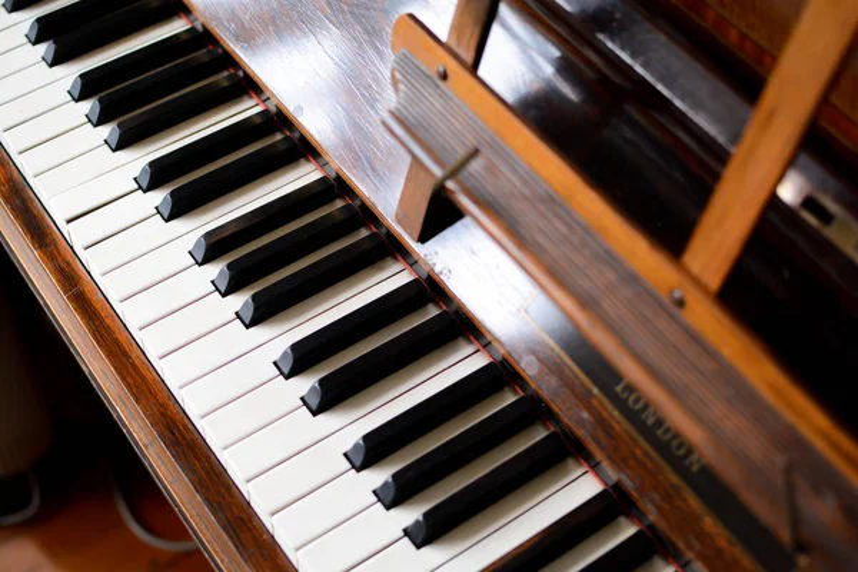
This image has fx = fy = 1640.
Can u tell how long the black key at (486, 489) is
Reply in plain English. Approximately 9.1 centimeters.
Please estimate the real-world length of the white key at (336, 416), taking its longest visible dimension. Reply in plain English. About 13.9 centimeters.
Straight-line distance, the black key at (486, 489) to the white key at (336, 416)? Reply in plain English. Around 8.8 centimeters.
Looking at this photo, what's the depth of the black key at (486, 489)? Reply in plain English. The black key at (486, 489) sits about 82.0 centimeters away.
